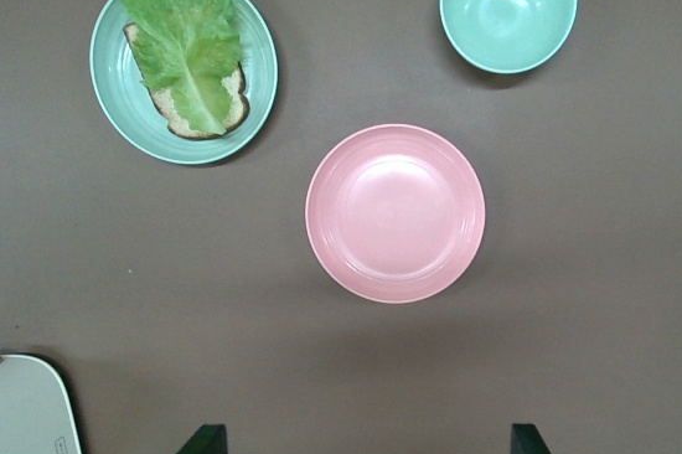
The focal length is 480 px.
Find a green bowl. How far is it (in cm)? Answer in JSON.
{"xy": [509, 0], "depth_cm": 50.8}
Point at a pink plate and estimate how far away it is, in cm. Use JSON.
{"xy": [394, 204], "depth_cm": 54.7}
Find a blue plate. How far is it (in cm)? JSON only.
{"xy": [125, 99], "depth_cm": 52.8}
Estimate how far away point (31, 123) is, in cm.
54.3
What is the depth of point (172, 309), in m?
0.576
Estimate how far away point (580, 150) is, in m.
0.542
